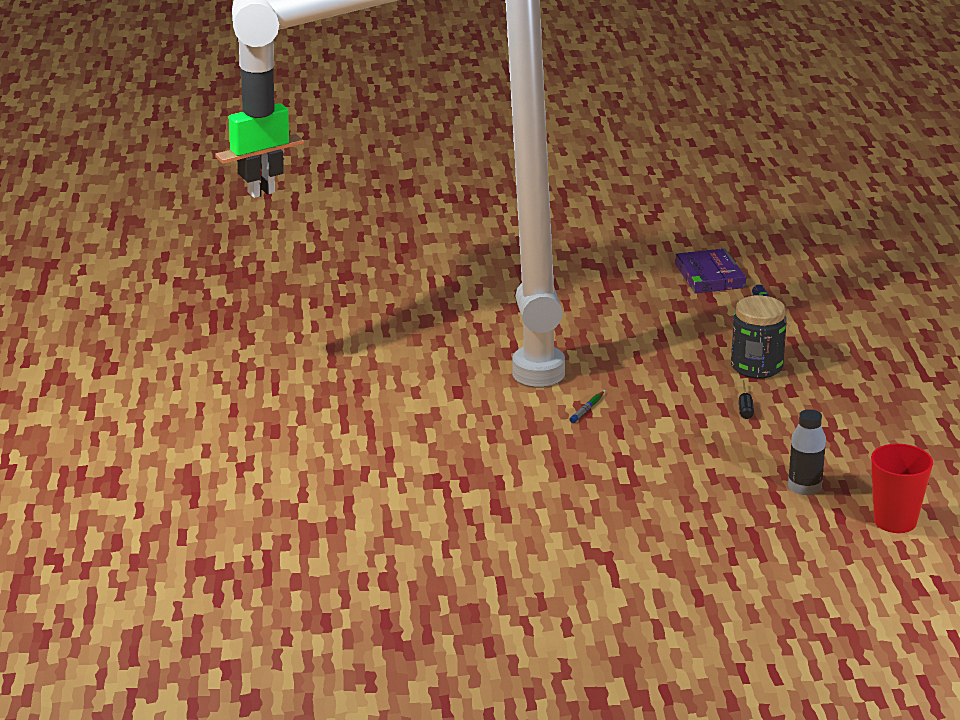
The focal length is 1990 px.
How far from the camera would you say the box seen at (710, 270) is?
About 10.7 ft.
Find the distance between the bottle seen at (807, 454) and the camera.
About 8.8 ft.
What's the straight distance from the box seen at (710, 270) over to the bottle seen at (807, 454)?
About 2.1 ft.
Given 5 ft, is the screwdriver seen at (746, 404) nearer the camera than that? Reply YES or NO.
NO.
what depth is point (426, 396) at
About 9.7 ft.
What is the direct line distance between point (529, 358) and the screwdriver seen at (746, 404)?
About 1.1 ft.
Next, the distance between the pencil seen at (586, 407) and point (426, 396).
About 0.8 ft.
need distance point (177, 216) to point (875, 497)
About 4.7 ft.
